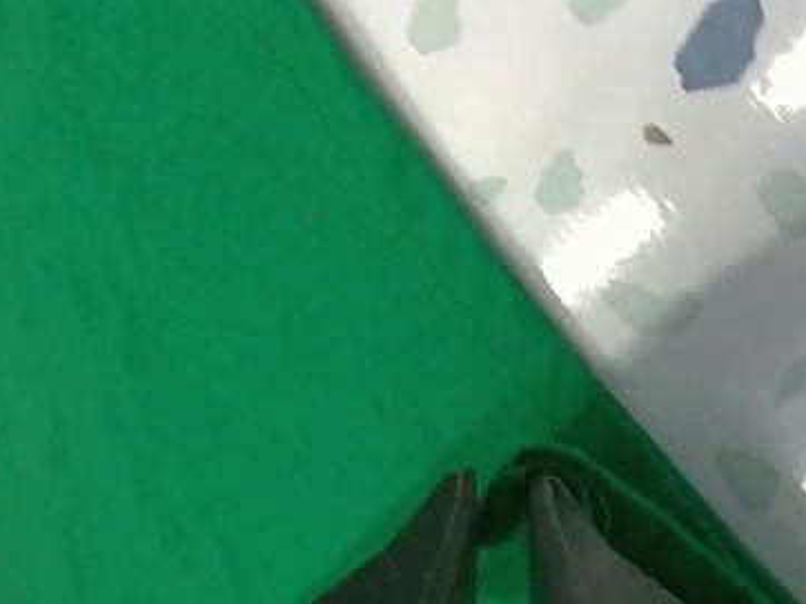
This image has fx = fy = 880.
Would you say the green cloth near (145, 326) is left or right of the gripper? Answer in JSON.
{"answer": "left"}
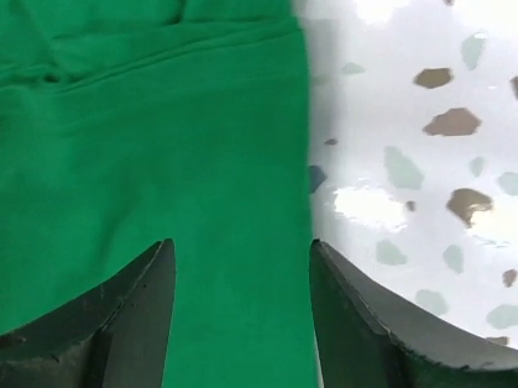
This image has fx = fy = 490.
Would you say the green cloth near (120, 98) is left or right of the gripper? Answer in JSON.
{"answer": "left"}
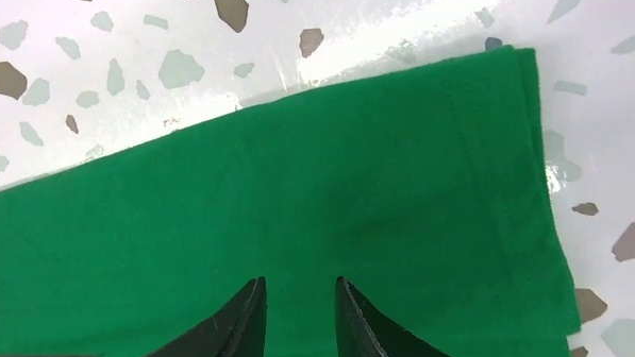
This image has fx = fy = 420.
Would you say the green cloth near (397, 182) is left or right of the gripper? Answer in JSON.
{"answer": "right"}
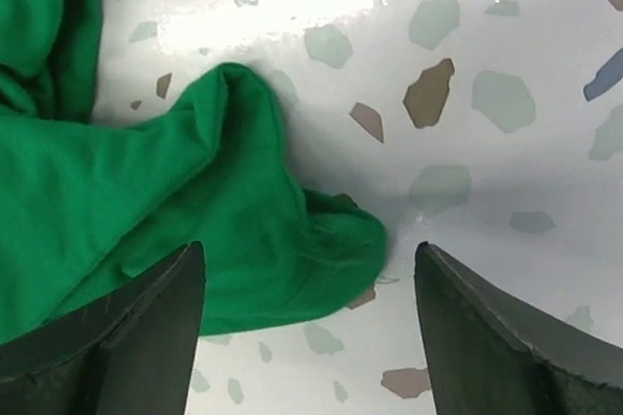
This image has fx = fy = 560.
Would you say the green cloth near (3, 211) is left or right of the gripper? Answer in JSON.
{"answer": "left"}
